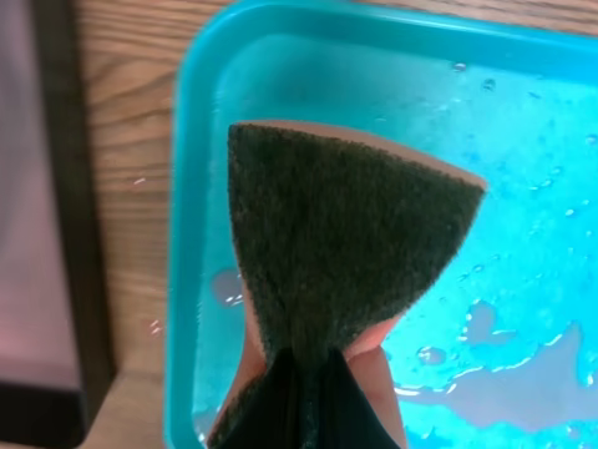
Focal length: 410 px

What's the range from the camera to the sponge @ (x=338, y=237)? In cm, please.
9.2
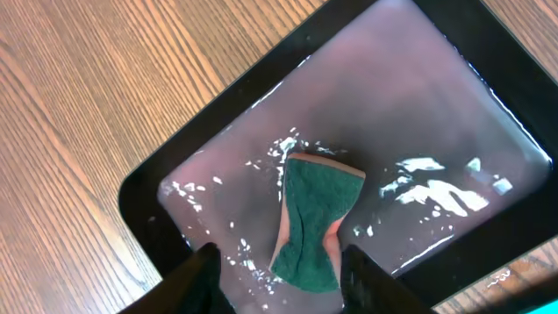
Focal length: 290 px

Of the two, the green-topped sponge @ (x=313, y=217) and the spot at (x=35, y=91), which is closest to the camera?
green-topped sponge @ (x=313, y=217)
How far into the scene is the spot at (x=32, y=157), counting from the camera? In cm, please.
28.1
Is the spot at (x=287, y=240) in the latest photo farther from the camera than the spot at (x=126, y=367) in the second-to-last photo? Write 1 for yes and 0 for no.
0
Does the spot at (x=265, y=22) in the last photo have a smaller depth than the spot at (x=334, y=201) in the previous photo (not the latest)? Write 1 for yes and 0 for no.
0
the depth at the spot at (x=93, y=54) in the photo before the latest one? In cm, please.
20.3
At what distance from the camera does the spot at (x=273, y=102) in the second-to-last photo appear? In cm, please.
19.8
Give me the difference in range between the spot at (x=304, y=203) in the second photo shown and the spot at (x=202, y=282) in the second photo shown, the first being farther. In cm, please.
12.0
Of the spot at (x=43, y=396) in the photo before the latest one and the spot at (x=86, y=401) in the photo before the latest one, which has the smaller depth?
spot at (x=86, y=401) in the photo before the latest one
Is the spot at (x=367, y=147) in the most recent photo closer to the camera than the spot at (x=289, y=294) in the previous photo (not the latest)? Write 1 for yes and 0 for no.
0
